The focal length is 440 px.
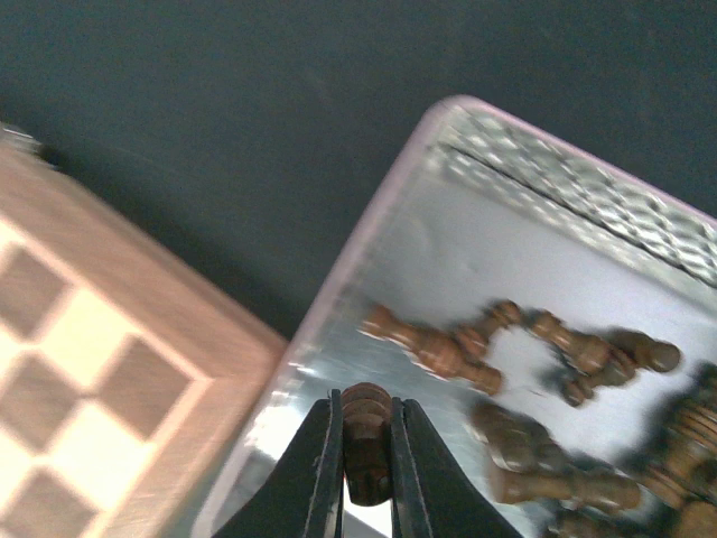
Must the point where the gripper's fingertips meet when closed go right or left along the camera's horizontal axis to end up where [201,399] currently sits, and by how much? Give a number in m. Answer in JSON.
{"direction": "left", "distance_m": 0.060}

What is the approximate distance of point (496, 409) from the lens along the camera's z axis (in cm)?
17.5

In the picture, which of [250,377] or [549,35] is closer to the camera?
[250,377]

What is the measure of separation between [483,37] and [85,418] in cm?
22.5

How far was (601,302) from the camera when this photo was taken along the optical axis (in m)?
0.18

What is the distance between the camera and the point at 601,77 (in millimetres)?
186

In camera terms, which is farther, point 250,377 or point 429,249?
point 429,249

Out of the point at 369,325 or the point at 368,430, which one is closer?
the point at 368,430

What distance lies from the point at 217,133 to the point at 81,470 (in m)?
0.14

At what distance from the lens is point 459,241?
7.18 inches

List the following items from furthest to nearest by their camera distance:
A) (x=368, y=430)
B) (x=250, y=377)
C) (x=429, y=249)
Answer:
1. (x=429, y=249)
2. (x=250, y=377)
3. (x=368, y=430)

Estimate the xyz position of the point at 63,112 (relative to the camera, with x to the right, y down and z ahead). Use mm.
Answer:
(-133, -72, 198)

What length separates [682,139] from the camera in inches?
7.19

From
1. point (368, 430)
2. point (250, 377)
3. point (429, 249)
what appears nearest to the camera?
point (368, 430)

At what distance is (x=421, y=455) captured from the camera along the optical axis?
66mm

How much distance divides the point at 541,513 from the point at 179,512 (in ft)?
0.48

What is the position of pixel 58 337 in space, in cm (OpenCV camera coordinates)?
(-11.3, 2.6, 16.7)

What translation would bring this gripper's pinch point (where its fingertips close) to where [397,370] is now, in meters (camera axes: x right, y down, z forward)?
(0.015, 0.008, 0.085)

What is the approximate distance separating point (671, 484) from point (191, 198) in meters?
0.22

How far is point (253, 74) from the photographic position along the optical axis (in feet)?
0.64

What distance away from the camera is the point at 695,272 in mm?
171

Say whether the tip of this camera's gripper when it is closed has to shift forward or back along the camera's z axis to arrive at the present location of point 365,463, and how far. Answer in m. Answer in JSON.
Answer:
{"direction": "back", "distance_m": 0.020}

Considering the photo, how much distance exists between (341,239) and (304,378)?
0.06 meters

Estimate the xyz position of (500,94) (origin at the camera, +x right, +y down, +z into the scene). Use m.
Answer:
(0.063, -0.076, 0.188)

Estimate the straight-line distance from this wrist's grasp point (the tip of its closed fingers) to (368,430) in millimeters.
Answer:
16

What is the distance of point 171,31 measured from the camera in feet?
0.65

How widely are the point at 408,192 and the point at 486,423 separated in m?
0.10
